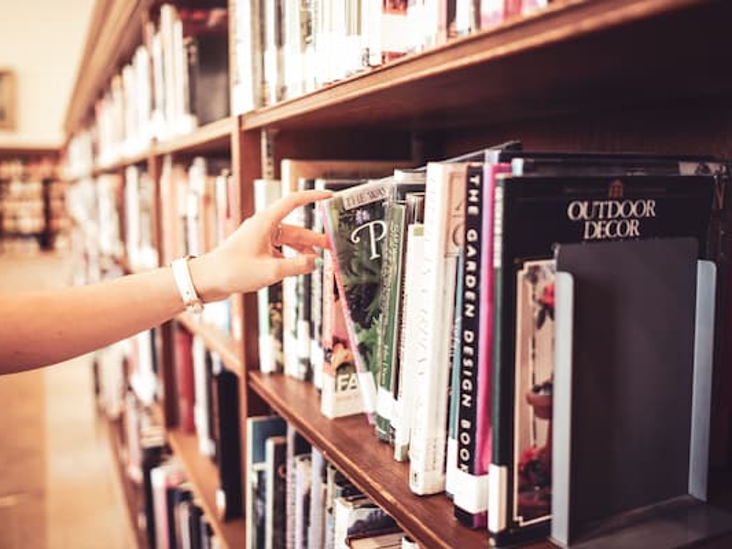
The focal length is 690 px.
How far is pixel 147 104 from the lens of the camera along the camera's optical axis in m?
2.12

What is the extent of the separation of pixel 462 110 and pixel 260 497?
2.39 feet

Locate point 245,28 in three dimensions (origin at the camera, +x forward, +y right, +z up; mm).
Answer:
(1192, -208, 424)

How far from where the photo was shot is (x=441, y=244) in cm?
68

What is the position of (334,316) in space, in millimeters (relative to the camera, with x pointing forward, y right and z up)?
(956, -44, -58)

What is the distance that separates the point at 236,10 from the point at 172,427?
1.29 m

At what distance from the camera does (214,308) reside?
65.1 inches

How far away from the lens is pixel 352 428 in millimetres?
946

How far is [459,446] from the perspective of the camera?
0.67 metres

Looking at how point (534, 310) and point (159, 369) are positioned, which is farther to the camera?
point (159, 369)

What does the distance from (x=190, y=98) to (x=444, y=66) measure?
121cm

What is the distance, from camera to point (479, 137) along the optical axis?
123cm

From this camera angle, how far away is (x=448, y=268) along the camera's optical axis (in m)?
0.69

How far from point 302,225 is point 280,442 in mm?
371

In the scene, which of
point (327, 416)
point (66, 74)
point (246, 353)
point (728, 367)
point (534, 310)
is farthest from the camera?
point (66, 74)

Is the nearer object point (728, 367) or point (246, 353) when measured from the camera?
point (728, 367)

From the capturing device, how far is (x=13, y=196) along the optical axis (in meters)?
8.49

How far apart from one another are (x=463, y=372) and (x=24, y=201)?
905 centimetres

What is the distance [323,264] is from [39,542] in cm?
227

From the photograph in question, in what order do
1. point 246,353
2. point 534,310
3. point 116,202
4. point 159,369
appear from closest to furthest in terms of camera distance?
point 534,310 < point 246,353 < point 159,369 < point 116,202

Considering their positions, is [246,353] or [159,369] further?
[159,369]

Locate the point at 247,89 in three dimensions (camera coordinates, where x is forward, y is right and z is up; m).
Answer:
(1.18, -0.20, 0.31)

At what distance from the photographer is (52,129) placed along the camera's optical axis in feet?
29.6
